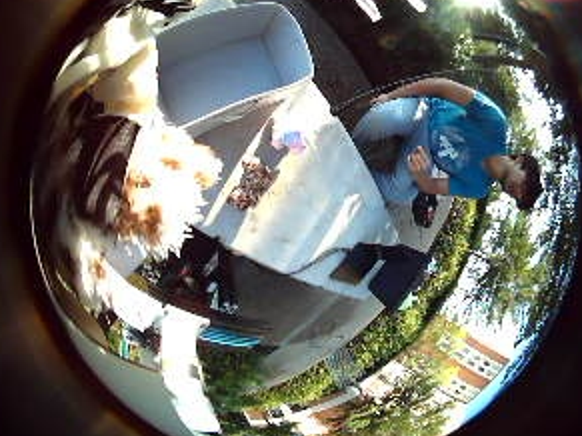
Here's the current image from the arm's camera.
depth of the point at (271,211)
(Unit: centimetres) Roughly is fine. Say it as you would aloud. Fifty centimetres.
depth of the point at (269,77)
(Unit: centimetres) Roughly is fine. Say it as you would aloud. Thirty-one centimetres.
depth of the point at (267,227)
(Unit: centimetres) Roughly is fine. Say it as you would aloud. Fifty-two centimetres.
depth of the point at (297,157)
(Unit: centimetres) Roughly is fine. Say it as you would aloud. Forty-six centimetres.
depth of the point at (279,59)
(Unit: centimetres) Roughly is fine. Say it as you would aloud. Twenty-six centimetres.
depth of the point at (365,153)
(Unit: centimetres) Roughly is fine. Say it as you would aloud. One hundred twelve centimetres.
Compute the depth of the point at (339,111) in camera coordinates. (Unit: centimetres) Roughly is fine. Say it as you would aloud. Ninety-three centimetres.
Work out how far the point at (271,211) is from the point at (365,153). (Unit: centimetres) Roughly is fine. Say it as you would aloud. One hundred seven centimetres.
